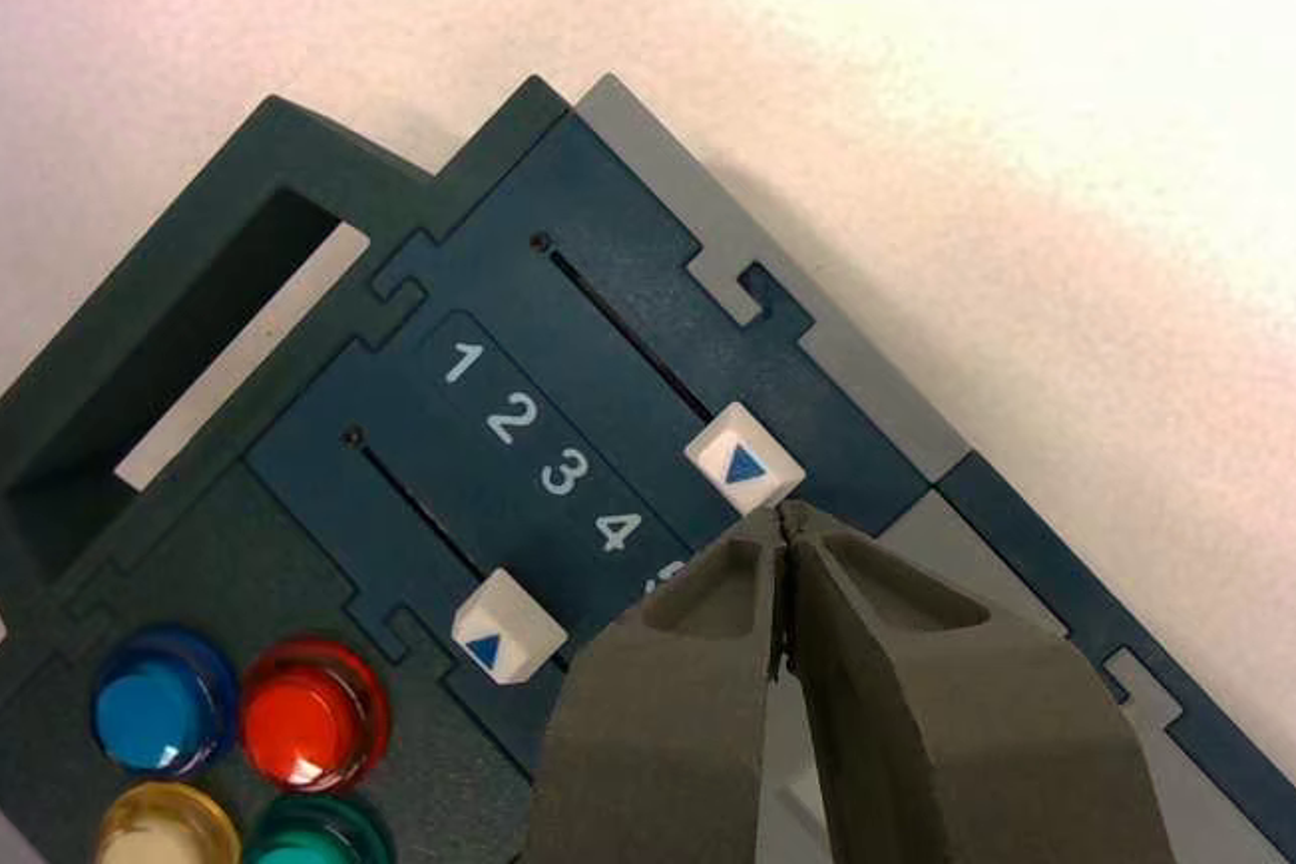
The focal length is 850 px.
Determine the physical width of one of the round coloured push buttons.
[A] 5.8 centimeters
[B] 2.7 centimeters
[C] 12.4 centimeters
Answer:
[B]
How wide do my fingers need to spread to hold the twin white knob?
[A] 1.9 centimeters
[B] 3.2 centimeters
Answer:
[A]
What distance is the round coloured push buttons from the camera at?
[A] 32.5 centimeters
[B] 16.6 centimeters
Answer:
[B]
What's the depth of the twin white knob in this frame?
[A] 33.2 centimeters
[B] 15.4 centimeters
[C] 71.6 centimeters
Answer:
[B]
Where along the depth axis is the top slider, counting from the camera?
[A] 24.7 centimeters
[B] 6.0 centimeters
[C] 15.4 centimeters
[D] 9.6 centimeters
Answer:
[C]
